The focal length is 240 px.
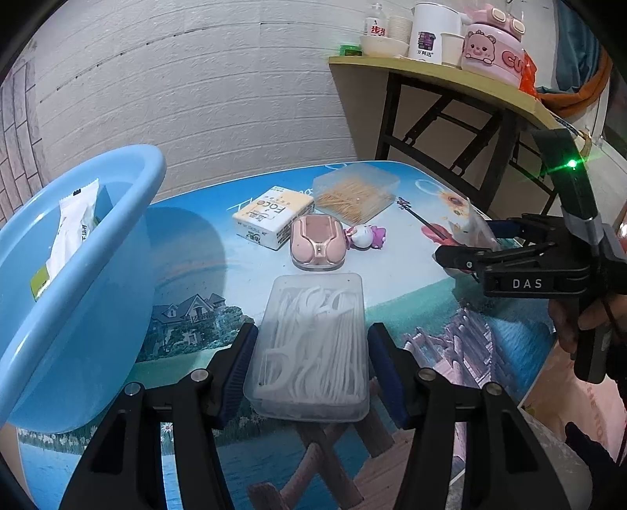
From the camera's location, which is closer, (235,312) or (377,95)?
(235,312)

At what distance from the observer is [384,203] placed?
24.7 cm

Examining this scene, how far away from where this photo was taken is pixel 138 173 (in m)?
0.13

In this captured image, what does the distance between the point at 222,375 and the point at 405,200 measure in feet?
0.90

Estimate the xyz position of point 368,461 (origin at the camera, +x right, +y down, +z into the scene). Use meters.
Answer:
(0.028, 0.097, 0.088)

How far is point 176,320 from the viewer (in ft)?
0.47

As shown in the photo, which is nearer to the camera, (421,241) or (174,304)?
(174,304)

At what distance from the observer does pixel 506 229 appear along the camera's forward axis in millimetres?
183

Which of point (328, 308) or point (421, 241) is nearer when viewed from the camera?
point (328, 308)

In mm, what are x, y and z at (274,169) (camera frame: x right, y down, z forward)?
(-123, -309, 719)

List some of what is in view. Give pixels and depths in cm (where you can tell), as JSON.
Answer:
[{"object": "kitty toy", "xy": [364, 237], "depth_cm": 18.9}, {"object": "yellow tissue pack", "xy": [274, 215], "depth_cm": 19.4}, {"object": "pink case", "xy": [317, 243], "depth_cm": 16.6}, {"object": "toothpick box", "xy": [357, 192], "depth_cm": 23.1}, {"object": "white packet", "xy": [73, 231]}, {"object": "blue basin", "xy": [78, 275]}]

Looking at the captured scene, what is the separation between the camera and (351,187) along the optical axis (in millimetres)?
235

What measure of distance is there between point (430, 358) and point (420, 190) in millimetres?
247

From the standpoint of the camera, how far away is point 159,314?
144 mm

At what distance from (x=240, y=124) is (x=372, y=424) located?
0.71m

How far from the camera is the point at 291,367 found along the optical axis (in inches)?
3.89

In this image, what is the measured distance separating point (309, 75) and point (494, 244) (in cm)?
67.0

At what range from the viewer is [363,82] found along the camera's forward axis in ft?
1.94
